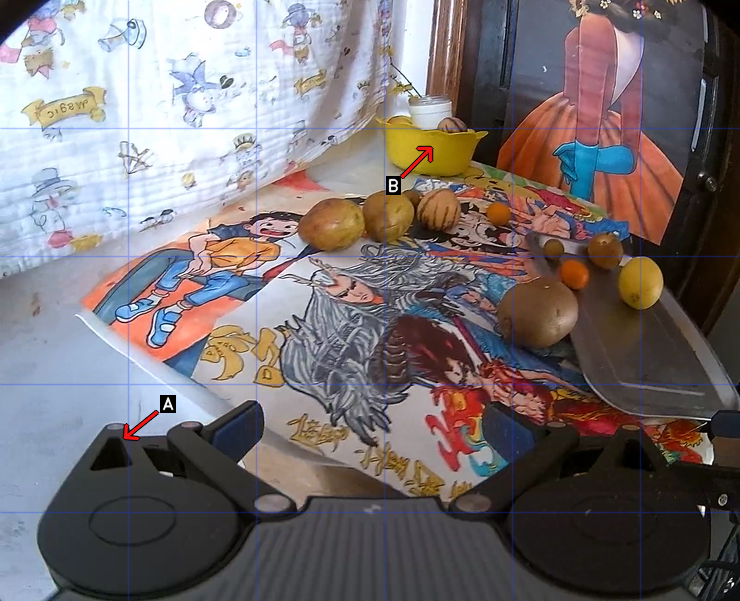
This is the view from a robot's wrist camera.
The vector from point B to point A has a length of 24 inches.
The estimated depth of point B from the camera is 22 inches.
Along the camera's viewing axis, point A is 3 inches out.
